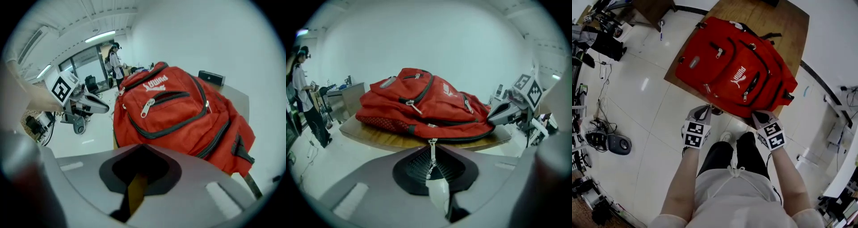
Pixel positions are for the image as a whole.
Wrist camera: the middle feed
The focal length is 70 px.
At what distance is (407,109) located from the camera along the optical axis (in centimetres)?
14.0

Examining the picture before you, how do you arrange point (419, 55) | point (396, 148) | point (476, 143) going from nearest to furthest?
point (396, 148)
point (476, 143)
point (419, 55)

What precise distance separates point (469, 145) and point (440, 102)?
0.126 metres

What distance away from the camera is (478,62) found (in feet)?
2.461

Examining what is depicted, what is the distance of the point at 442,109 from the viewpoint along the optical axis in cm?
15.6

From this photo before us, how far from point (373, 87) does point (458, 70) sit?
3.514 feet

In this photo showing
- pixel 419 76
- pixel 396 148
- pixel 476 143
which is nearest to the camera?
pixel 396 148

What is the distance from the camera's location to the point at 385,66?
791 millimetres

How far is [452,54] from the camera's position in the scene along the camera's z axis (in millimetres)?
727

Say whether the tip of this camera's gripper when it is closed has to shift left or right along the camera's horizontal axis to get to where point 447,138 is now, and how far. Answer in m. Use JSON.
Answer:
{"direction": "right", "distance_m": 0.030}

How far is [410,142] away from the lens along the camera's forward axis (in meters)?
0.132

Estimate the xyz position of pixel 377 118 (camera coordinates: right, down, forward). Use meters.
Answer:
(-0.120, 0.012, 0.132)

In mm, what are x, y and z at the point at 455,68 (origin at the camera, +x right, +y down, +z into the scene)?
(379, -658, 832)

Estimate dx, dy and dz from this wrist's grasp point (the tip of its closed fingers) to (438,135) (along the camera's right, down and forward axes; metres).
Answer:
(0.012, -0.007, 0.028)

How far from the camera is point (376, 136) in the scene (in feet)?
0.420

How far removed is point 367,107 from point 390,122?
0.242 feet

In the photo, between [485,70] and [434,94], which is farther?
[485,70]

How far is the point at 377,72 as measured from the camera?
83.0 centimetres

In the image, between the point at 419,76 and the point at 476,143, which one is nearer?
the point at 476,143

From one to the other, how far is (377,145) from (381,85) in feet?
0.489

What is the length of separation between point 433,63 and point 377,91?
0.941 meters

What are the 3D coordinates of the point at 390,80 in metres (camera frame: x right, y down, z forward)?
(-0.116, -0.097, 0.171)

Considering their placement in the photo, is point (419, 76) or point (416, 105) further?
point (419, 76)

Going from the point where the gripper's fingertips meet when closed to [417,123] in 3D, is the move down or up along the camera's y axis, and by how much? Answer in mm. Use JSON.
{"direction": "up", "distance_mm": 32}

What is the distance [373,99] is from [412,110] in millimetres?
102

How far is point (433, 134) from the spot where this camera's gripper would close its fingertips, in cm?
2.8

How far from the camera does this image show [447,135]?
13.9cm
